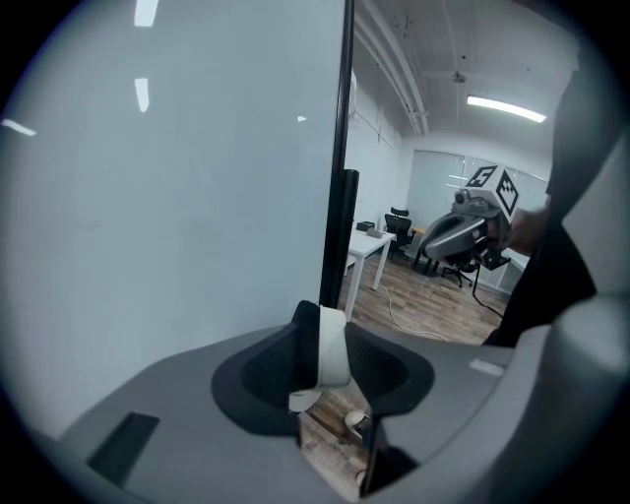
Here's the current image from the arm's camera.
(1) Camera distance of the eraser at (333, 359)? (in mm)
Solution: The camera is 89 mm from the eraser at (333, 359).
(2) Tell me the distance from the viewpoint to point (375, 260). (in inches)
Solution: Looks like 104.6 in.
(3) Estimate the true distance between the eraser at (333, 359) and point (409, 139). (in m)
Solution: Around 3.994 m, point to point.
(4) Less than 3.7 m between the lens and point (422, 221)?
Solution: yes
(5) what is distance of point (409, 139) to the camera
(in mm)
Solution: Looks like 2469 mm.
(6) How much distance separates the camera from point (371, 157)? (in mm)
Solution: That's 1842 mm.
